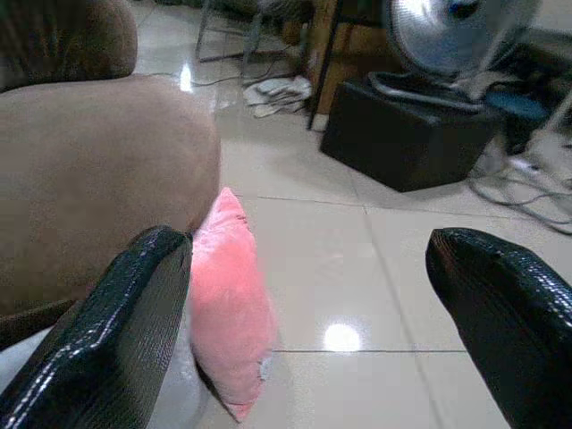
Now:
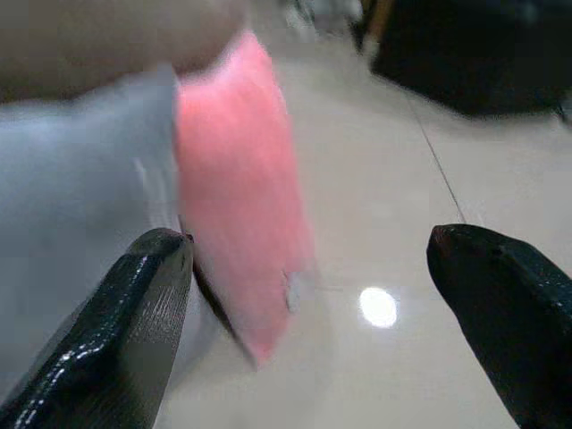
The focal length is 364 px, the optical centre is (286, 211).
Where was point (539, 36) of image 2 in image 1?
[441, 134]
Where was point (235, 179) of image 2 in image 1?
[226, 307]
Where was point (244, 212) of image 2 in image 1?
[231, 325]
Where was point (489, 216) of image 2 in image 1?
[408, 280]
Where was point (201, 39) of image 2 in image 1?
[198, 207]
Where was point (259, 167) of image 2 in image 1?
[240, 295]
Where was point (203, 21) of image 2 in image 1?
[198, 193]
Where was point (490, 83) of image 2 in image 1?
[410, 165]
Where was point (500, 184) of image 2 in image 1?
[418, 251]
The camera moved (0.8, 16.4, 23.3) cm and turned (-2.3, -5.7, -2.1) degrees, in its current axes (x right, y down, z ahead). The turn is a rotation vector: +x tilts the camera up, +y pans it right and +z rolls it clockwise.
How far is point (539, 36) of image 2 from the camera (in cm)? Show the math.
In image 1: (441, 134)
Lens distortion: small
Without the rotation = (441, 134) rotated by (2.3, 5.7, 2.1) degrees = (491, 121)
Disparity in y = 121 − 36 = 85 px
Pixels from centre = 121 − 211 = -90 px
Depth = (focal length × move down − pixels from centre × move ahead) ÷ disparity = (364 × 16.4 − (-90) × 23.3) ÷ 85 = (5969.6 − (-2097)) ÷ 85 = 8066.6 ÷ 85 = 94.9 cm
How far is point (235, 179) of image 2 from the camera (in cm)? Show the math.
In image 1: (226, 307)
Lens distortion: small
Without the rotation = (226, 307) rotated by (2.3, 5.7, 2.1) degrees = (260, 289)
Disparity in y = 289 − 179 = 110 px
Pixels from centre = 289 − 211 = 78 px
Depth = (focal length × move down − pixels from centre × move ahead) ÷ disparity = (364 × 16.4 − 78 × 23.3) ÷ 110 = (5969.6 − 1817.4) ÷ 110 = 4152.2 ÷ 110 = 37.7 cm
